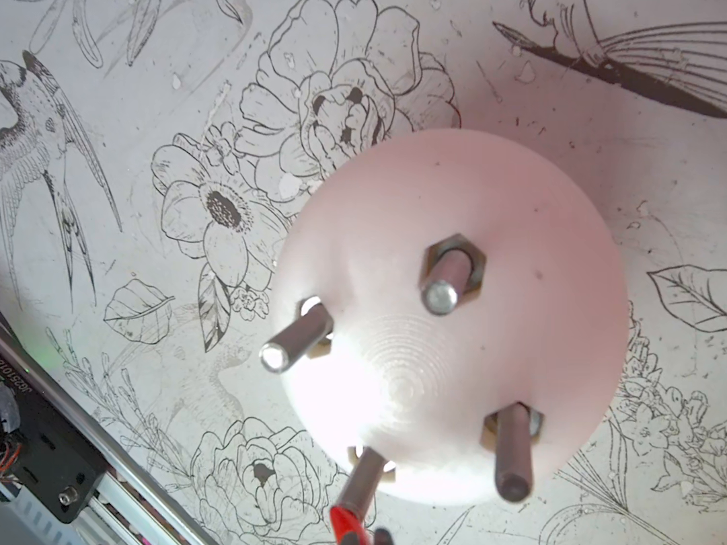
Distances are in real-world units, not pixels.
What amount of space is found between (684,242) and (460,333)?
0.14m

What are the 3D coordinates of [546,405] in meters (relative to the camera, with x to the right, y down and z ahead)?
(0.045, 0.031, 0.110)

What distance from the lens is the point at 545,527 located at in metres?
0.23

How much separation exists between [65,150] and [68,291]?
3.34 inches

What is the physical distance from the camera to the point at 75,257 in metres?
0.29

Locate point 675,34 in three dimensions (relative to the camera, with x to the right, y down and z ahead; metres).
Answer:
(0.118, -0.084, 0.178)

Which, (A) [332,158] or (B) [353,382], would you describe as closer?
(B) [353,382]

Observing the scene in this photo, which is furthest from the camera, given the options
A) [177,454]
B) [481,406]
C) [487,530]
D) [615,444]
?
[177,454]

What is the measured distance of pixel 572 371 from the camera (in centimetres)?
11.1

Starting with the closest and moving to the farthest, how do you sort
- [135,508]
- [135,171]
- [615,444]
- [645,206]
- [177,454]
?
[645,206]
[615,444]
[135,171]
[177,454]
[135,508]

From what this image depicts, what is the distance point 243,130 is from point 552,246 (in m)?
0.18

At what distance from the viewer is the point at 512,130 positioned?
0.659 feet

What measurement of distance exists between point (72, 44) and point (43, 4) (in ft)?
0.09

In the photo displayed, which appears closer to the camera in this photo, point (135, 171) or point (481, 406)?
point (481, 406)

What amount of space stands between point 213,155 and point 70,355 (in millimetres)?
178

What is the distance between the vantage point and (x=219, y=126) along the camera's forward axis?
0.792 ft

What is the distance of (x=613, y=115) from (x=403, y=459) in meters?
0.16

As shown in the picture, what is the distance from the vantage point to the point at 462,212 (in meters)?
0.11

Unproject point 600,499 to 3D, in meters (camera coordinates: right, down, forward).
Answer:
(0.118, 0.105, 0.220)

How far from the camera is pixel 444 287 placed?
3.92 inches

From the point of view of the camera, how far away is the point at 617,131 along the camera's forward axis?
18.9 cm

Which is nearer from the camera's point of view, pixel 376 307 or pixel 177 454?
pixel 376 307

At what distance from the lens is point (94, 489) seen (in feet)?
1.07
